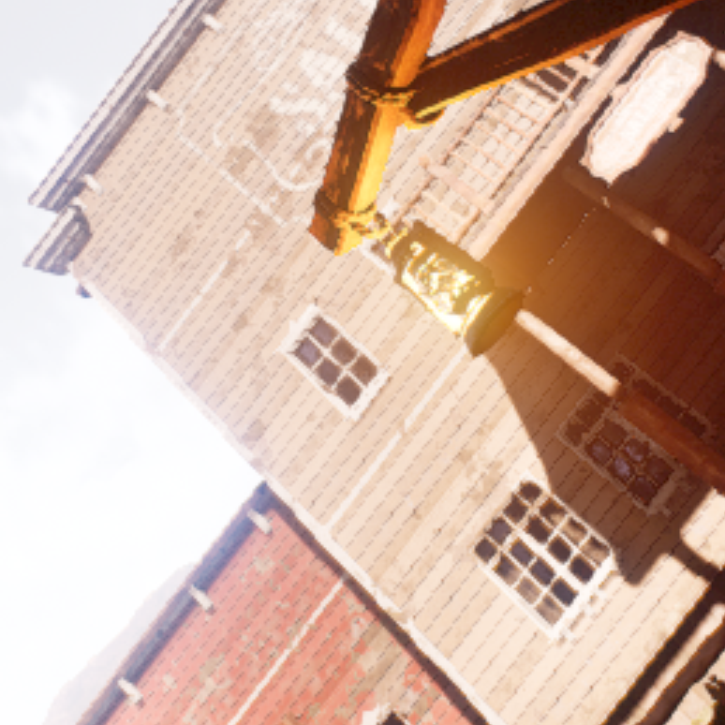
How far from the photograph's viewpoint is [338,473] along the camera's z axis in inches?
544

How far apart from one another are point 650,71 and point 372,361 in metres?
6.15

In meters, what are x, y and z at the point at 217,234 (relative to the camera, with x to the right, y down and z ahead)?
(-2.42, -2.19, 14.83)

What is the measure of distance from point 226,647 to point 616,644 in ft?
25.5

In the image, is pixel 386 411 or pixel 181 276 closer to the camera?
pixel 386 411

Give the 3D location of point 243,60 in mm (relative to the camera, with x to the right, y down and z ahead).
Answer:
(-2098, -5278, 14914)

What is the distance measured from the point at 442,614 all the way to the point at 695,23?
27.7 ft

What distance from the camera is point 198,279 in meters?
14.9

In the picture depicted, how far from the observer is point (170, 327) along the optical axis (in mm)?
15031

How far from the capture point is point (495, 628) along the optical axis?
12882 millimetres

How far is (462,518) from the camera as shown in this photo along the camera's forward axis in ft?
43.0

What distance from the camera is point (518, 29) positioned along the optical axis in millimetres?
2228

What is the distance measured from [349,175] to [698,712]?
11.2 meters

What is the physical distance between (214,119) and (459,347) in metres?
5.84

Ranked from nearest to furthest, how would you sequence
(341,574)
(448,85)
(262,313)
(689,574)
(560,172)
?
(448,85) → (560,172) → (689,574) → (262,313) → (341,574)

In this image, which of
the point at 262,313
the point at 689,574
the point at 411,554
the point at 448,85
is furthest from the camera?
the point at 262,313

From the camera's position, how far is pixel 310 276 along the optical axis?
14165mm

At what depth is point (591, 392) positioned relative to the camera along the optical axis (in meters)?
12.6

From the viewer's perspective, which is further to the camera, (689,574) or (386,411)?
(386,411)

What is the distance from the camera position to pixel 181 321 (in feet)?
49.0

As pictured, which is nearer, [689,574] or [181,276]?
[689,574]

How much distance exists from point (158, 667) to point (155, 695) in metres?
0.46

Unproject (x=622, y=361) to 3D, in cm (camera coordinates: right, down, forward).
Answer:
(347, -12, 1243)
